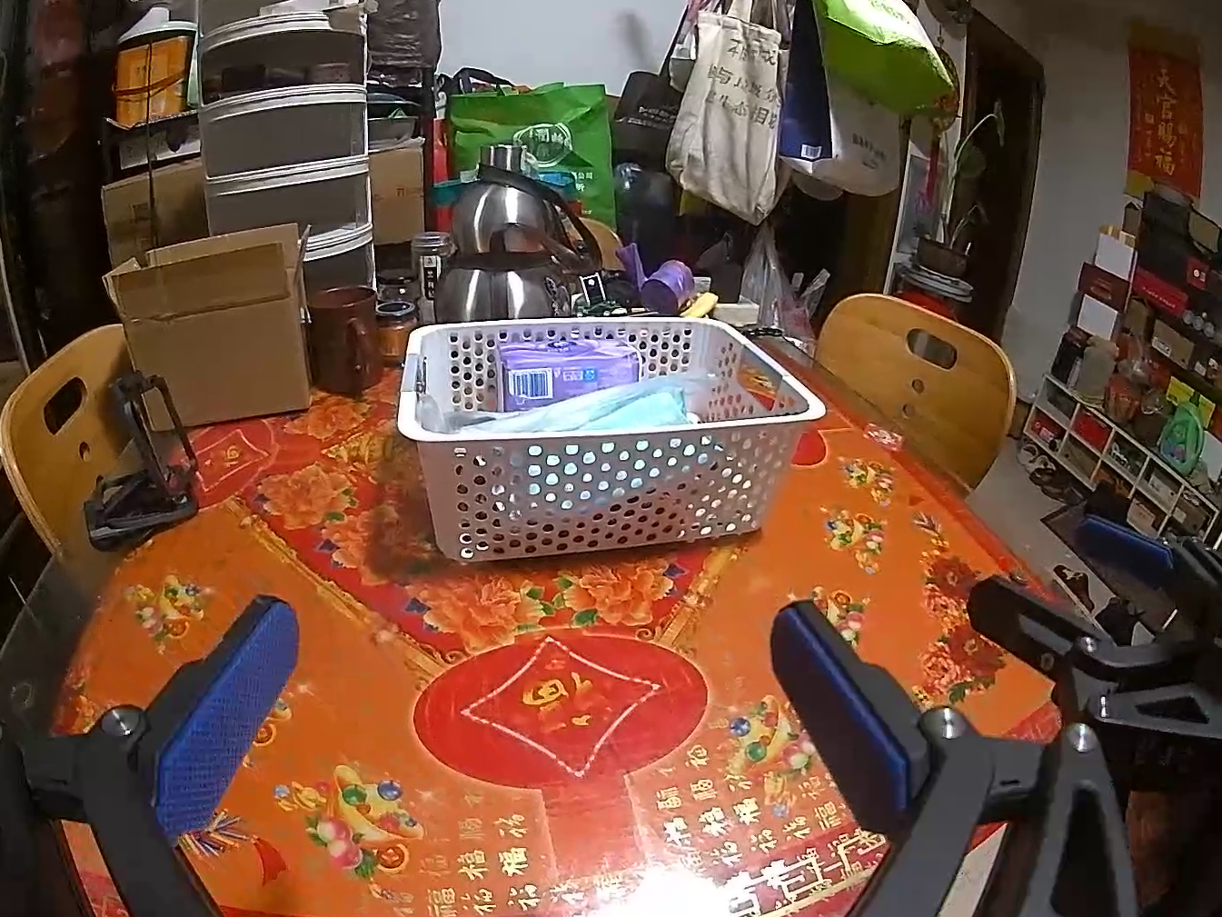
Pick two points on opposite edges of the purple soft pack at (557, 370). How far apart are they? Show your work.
Real size ≈ 12.0 cm
Opposite edges: (502, 379), (640, 357)
Size in pixels = √((640 - 502)² + (379 - 357)²) = 140 px
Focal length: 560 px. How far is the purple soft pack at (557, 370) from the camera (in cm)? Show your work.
Distance = focal length · real size / size in pixels = 560 · 12.0 / 140 = 48.0 cm
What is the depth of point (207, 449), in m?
0.532
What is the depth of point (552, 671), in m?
0.332
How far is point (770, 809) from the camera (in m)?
0.239
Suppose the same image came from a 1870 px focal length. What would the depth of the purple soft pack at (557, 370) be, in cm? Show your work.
Distance = focal length · real size / size in pixels = 1870 · 12.0 / 140 = 160.3 cm
